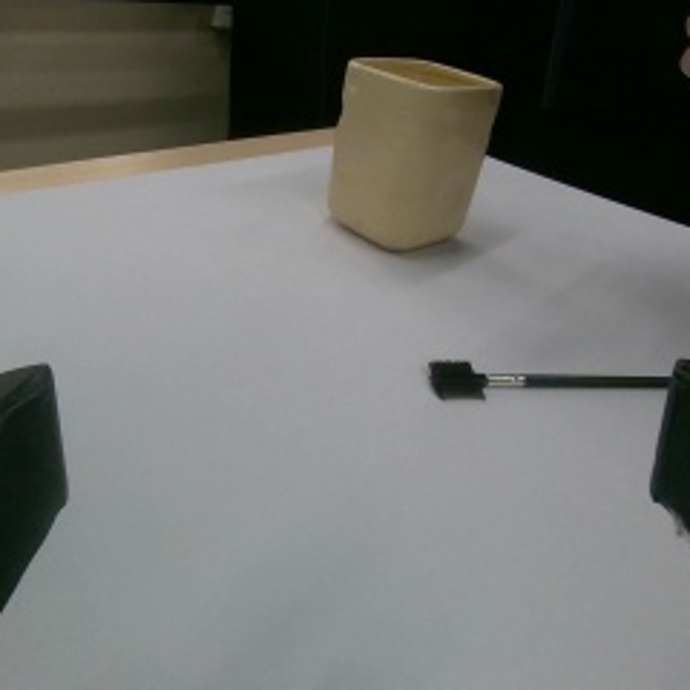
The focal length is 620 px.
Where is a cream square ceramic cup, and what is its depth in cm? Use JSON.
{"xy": [421, 107], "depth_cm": 36.9}
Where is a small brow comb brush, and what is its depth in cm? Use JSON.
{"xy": [458, 380], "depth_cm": 30.3}
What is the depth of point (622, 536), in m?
0.238
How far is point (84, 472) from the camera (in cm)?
22.9
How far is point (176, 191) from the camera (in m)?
0.474
